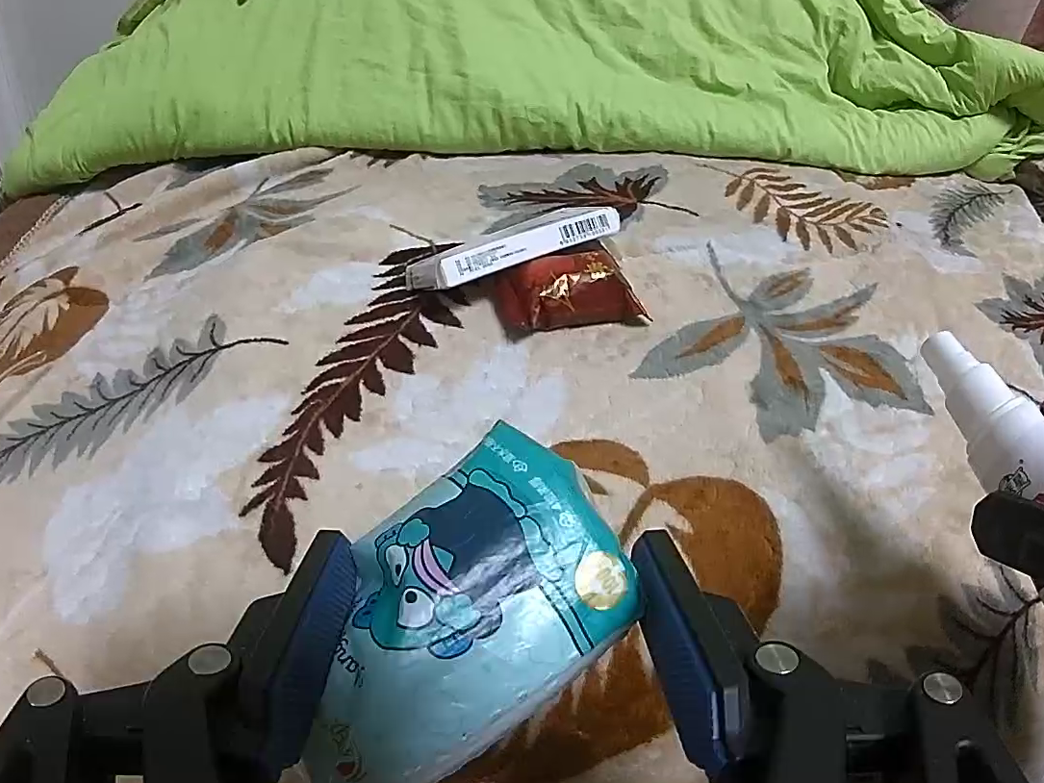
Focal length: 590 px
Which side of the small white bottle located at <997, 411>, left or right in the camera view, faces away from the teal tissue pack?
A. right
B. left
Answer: A
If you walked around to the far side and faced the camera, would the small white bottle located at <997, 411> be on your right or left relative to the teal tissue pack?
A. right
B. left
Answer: B
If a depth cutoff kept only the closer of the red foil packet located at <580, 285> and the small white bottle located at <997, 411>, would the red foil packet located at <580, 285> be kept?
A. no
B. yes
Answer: A
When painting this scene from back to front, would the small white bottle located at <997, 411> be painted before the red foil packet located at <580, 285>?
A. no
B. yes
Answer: A
